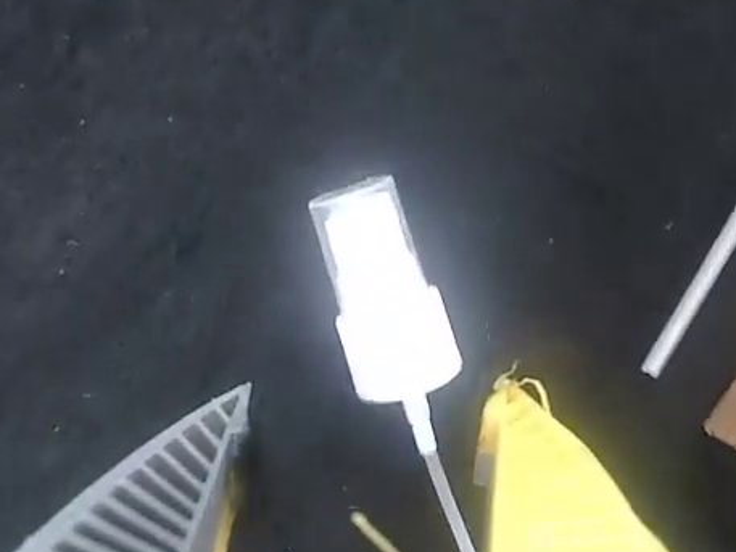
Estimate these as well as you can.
Question: I'd like the distance from the camera to point column 411, row 340.
a: 6 cm
b: 13 cm
Answer: b

Question: Give me the depth of point column 293, row 367.
a: 10 cm
b: 16 cm
c: 6 cm
Answer: b

Question: Range to point column 277, row 472?
a: 16 cm
b: 7 cm
Answer: a

Question: From where this photo was taken, how far away is point column 356, row 433?
a: 30 cm
b: 16 cm
Answer: b

Question: Quick one: depth of point column 662, row 475?
a: 9 cm
b: 5 cm
c: 2 cm
d: 18 cm
Answer: d

